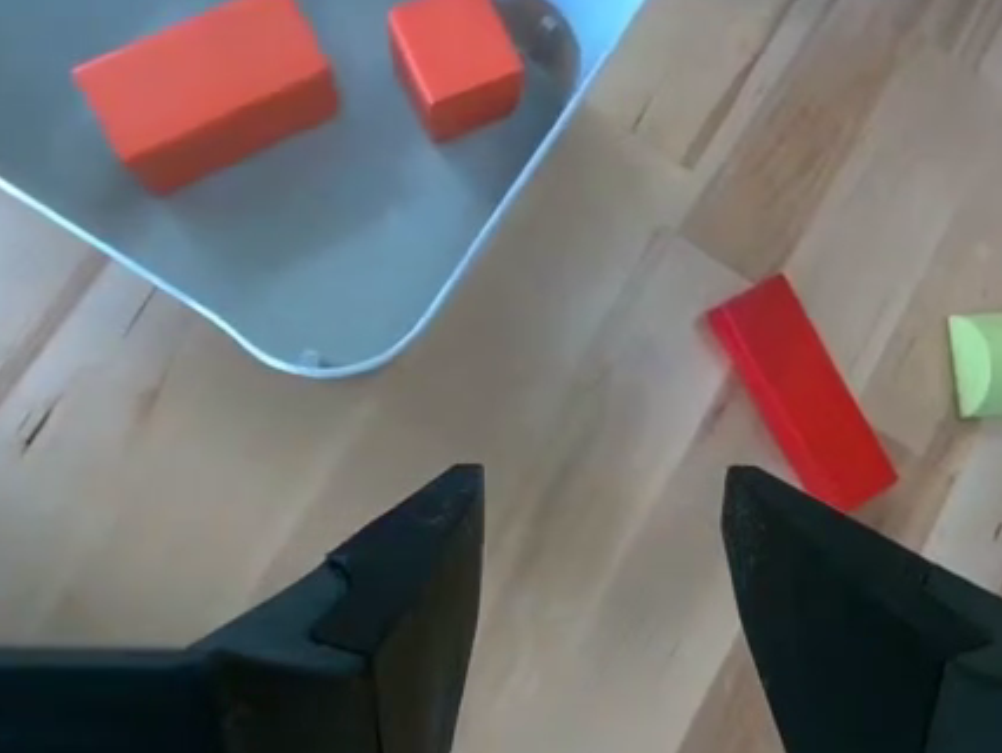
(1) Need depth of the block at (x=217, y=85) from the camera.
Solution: That's 20.1 cm.
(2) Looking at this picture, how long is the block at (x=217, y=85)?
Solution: 5.9 cm.
